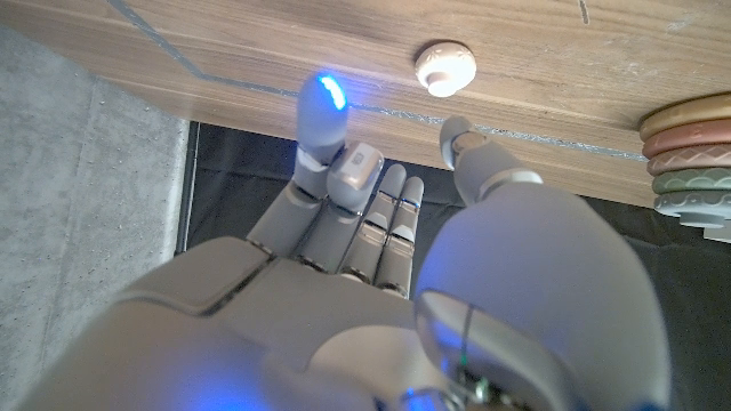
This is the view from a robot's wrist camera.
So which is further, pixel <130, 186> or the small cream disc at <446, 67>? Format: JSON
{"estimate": "pixel <130, 186>"}
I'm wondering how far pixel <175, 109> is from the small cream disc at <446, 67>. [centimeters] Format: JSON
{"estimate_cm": 55}
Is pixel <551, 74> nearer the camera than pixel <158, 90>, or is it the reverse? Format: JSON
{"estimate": "pixel <551, 74>"}
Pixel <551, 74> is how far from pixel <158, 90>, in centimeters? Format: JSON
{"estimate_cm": 56}
